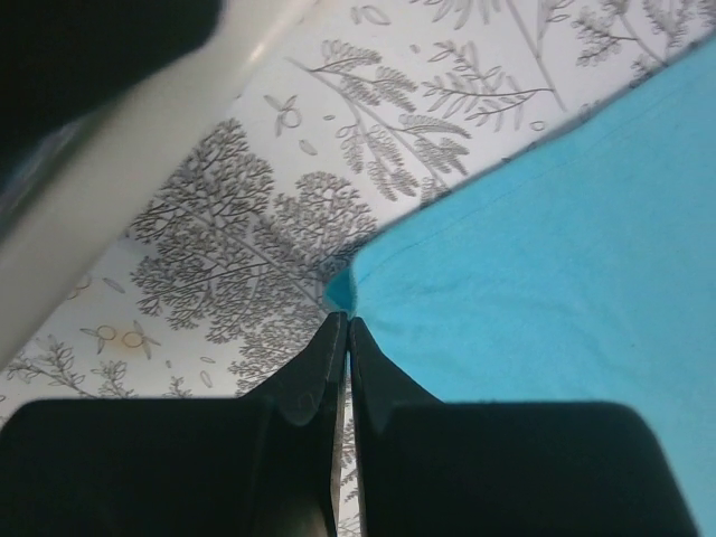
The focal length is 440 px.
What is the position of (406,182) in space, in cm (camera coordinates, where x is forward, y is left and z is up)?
(16.1, -2.1, 3.3)

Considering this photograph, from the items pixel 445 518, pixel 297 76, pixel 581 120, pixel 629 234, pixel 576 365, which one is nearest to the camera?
pixel 445 518

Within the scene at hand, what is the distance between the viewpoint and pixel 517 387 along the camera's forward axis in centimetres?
23.3

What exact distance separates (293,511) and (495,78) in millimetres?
150

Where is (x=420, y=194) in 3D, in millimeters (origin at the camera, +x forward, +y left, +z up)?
(164, -27, 29)

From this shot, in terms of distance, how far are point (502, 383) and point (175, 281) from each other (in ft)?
0.552

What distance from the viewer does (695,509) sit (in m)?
0.389

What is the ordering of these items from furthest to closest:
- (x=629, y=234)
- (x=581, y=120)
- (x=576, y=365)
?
(x=576, y=365), (x=629, y=234), (x=581, y=120)

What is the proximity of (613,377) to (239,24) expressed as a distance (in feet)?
0.870

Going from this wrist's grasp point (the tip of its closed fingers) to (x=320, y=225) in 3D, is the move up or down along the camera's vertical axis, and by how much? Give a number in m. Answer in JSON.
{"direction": "up", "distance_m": 0.035}

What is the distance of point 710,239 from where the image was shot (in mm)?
224

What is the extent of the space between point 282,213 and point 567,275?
0.138 metres

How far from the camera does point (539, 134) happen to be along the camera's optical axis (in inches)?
6.57

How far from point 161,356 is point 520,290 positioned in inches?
6.13

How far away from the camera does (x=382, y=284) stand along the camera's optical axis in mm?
181

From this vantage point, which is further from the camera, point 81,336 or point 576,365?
point 576,365

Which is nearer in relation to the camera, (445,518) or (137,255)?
(445,518)

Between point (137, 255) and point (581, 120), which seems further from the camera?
point (581, 120)

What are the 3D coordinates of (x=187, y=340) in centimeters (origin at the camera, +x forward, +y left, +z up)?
(16.5, 6.1, -2.6)

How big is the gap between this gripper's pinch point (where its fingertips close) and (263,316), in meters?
0.038

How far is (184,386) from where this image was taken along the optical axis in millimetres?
174

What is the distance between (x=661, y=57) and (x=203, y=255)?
18.7cm

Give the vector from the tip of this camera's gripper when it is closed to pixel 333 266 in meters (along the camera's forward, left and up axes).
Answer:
(0.019, 0.004, 0.020)

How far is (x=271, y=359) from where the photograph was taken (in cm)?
18.0

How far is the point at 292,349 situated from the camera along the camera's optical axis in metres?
0.181

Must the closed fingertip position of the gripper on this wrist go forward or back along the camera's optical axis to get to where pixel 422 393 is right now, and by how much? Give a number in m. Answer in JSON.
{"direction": "back", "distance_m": 0.066}

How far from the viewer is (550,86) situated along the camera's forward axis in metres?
0.159
